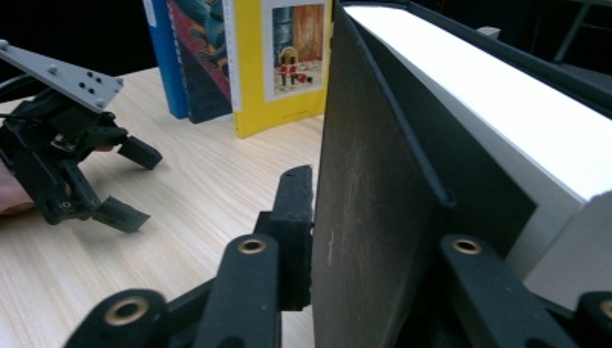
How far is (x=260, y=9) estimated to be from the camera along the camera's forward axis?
371 millimetres

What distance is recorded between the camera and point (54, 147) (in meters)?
0.267

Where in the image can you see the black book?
(384, 178)

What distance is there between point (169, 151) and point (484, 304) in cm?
41.1

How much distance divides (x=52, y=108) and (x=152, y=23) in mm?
203

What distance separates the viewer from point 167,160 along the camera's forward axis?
0.396 meters

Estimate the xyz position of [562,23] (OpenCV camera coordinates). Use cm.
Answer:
(122.7, -71.8, 155.2)

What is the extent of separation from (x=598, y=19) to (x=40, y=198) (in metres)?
2.035

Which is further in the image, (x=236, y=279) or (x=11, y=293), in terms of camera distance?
(x=11, y=293)

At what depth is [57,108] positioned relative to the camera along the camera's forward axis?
254 mm

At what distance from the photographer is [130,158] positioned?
0.361 m

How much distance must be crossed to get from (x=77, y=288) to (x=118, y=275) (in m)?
0.029

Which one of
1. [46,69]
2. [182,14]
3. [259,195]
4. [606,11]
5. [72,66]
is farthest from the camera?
[606,11]

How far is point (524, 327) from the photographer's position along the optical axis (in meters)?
0.049

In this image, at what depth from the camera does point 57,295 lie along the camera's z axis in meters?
0.254

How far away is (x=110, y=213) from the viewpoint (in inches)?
10.99

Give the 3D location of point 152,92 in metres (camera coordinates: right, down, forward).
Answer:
(-0.245, -0.129, 0.531)

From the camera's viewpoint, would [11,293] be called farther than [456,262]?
Yes
